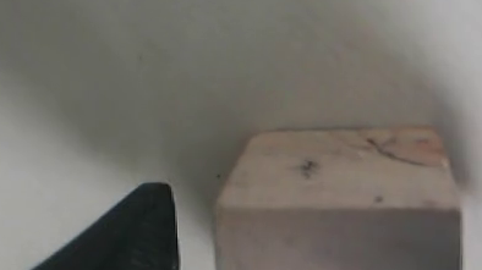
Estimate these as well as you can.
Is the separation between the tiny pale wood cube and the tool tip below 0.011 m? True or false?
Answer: false
